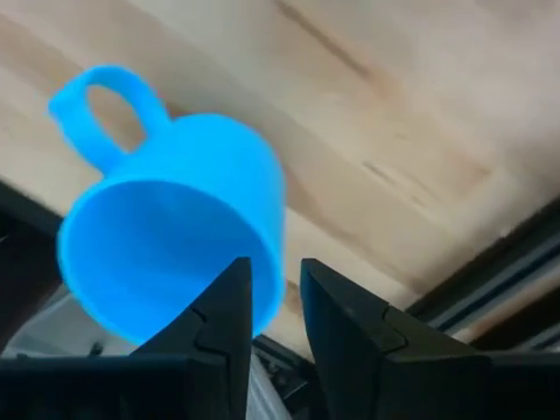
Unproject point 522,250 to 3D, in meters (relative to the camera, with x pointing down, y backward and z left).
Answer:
(0.022, -0.220, -0.133)

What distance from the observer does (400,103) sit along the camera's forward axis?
0.637ft

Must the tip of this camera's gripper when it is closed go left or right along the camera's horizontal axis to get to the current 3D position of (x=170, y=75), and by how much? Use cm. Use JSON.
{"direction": "left", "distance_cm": 5.8}

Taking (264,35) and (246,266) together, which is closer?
(246,266)

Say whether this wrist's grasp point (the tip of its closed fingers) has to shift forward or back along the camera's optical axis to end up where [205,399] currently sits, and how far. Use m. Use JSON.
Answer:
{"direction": "back", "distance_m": 0.073}

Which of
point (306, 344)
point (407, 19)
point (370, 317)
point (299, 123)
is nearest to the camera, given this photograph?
point (370, 317)

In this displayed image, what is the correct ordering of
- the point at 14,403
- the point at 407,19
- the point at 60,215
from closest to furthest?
the point at 14,403 < the point at 407,19 < the point at 60,215

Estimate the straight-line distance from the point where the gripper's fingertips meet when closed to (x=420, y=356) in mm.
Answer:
54

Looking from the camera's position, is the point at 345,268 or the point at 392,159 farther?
the point at 345,268

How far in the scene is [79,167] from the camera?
0.22 m

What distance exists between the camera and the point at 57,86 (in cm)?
19.8

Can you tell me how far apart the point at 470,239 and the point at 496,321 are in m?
0.06

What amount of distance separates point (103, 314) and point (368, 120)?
154 millimetres

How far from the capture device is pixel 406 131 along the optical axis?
0.661ft

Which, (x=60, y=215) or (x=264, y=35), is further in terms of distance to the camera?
(x=60, y=215)

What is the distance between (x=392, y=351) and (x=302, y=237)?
0.584ft

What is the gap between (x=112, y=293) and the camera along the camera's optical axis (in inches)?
5.93

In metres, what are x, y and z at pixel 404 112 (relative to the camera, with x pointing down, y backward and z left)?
(-0.049, -0.196, -0.062)

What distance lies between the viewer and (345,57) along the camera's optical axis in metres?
0.18

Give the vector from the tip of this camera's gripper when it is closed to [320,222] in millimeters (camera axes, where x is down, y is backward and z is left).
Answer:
(-11, -124, -22)

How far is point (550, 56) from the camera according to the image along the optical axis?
0.18 meters

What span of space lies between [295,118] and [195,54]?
0.06 metres

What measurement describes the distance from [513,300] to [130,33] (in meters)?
0.26

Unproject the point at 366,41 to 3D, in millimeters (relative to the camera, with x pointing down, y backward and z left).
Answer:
(-78, -180, -40)

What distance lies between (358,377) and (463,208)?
0.18 m

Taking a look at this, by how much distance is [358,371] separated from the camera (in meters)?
0.07

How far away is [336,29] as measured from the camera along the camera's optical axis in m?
0.18
